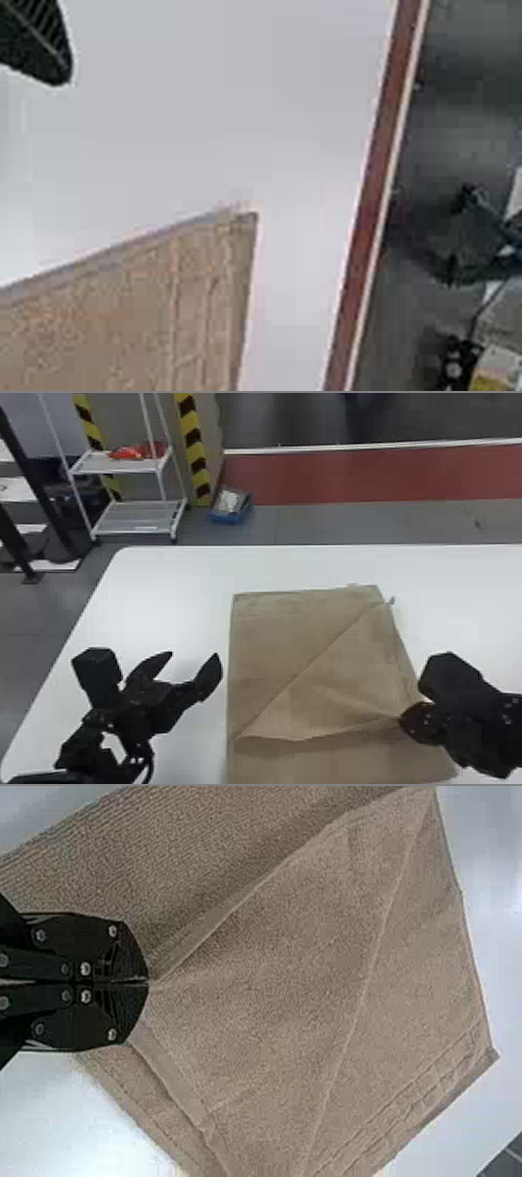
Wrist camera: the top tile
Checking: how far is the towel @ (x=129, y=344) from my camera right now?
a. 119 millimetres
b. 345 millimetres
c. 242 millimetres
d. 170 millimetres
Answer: b
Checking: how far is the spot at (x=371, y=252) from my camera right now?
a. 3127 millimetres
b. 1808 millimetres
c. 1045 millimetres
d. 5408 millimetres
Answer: a
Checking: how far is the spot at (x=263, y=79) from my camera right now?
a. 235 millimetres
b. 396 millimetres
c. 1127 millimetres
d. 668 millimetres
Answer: b
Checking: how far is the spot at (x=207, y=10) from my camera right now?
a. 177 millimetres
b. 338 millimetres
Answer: b
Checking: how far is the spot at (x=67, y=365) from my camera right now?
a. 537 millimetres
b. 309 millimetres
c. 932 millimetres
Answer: b
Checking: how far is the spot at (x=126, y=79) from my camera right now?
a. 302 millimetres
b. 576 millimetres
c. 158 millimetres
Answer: a
